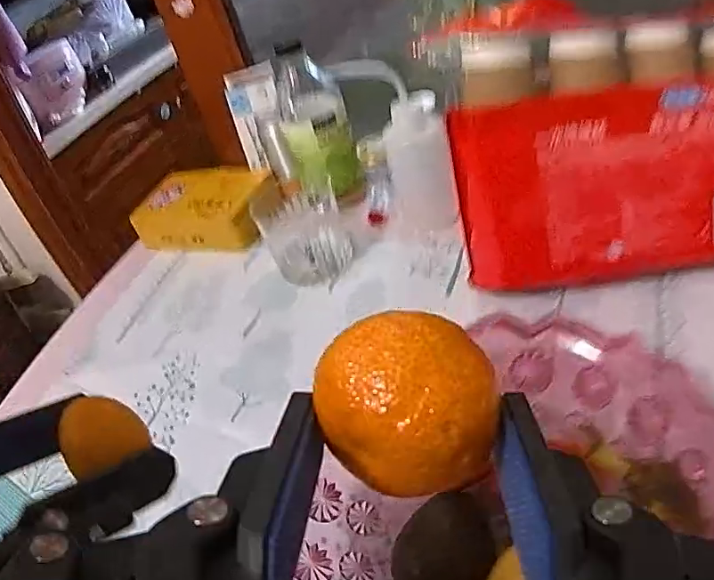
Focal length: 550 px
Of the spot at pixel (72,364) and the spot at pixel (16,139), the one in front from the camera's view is the spot at pixel (72,364).
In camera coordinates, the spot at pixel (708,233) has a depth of 36.8 cm.
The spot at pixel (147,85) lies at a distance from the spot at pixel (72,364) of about 121.6 cm.
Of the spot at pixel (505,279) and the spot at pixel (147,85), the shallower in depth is the spot at pixel (505,279).
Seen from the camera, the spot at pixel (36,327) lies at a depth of 143.7 cm.
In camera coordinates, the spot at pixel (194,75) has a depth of 69.6 cm.
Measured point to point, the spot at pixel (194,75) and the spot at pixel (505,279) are 52.7 cm apart.
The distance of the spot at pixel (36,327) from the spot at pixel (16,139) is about 60.5 cm.
